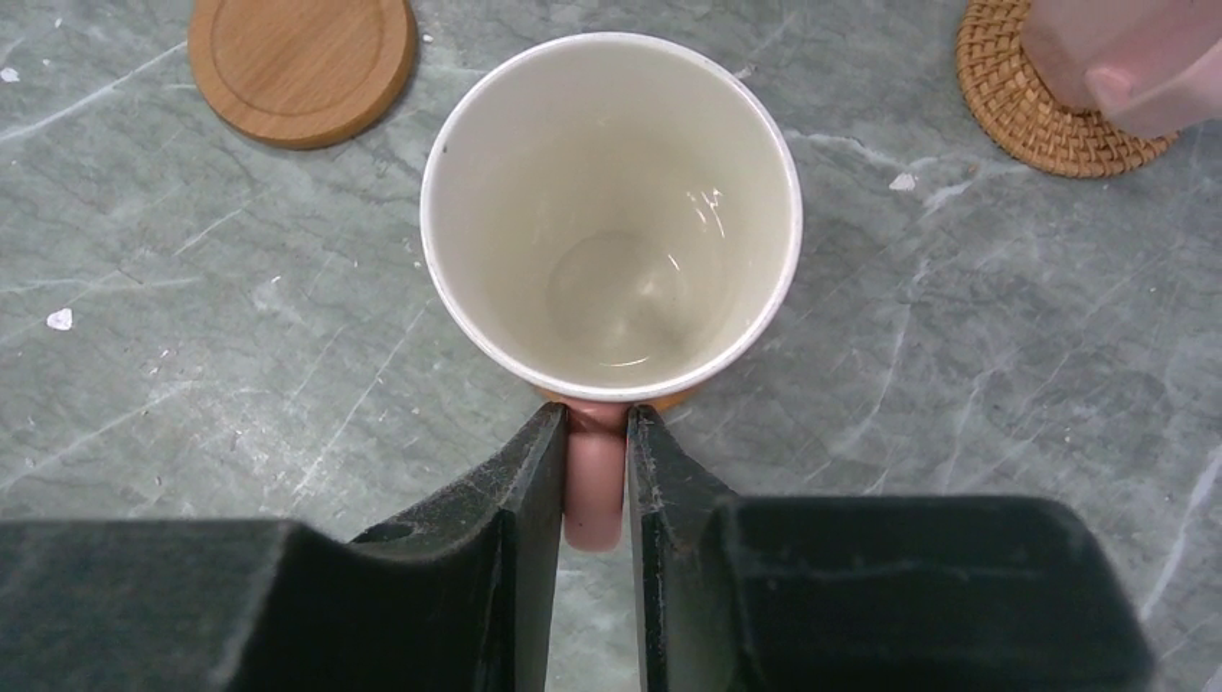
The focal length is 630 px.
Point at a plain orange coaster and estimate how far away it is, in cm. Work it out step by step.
Pixel: (299, 61)
Edge pixels: (193, 74), (408, 74)
Apparent size = 408 - 193 = 215 px
Real size: about 8.5 cm
Depth = focal length * real size / apparent size = 630 * 8.5 / 215 = 24.9 cm
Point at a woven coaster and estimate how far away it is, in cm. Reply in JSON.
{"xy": [1062, 140], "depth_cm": 24.3}
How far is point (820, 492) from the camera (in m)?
0.232
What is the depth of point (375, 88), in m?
0.245
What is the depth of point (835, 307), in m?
0.241
